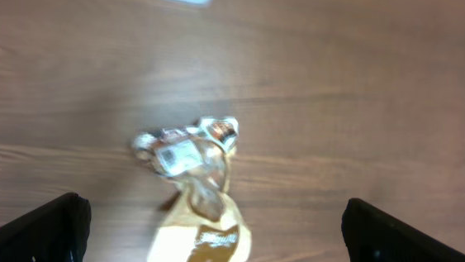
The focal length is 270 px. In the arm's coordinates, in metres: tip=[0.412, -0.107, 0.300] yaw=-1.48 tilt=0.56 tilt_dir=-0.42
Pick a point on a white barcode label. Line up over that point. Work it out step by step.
White barcode label: at (178, 155)
Where the gripper would land: (153, 143)
Error right in the picture ≈ 0.034 m
Error up in the picture ≈ -0.015 m
Picture right, in the arm's axes = (cos(yaw), sin(yaw)) = (cos(-1.48), sin(-1.48)) = (0.091, -0.996)
Picture up, in the arm's axes = (-sin(yaw), cos(yaw)) = (0.996, 0.091)
Move = error right × picture right + error up × picture up = 0.034 × (0.091, -0.996) + (-0.015) × (0.996, 0.091) = (-0.012, -0.035) m
Goal = tip + move = (0.412, -0.107) + (-0.012, -0.035) = (0.400, -0.142) m
Distance to move = √((-0.012)² + (-0.035)²) = 0.037 m
Already lined up (within 0.02 m)? 0.037 ≥ 0.02, so no
